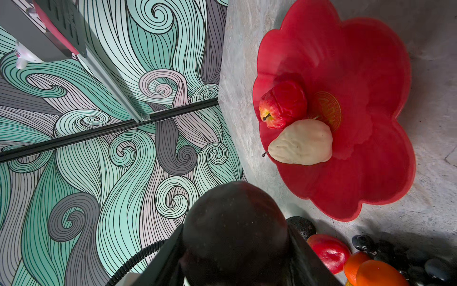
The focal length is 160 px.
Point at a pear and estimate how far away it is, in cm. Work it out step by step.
Pixel: (302, 145)
Edges: (299, 164), (301, 120)
Apparent size = sqrt((301 - 299)**2 + (164 - 120)**2) = 44 px
Real size ~ 5.9 cm
Distance from the camera = focal length * real size / apparent size = 160 * 5.9 / 44 = 21.5 cm
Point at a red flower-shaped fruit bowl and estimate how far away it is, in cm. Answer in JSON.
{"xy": [346, 60], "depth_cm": 18.4}
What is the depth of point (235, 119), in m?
0.638
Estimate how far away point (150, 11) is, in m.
0.416
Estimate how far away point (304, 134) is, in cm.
21.7
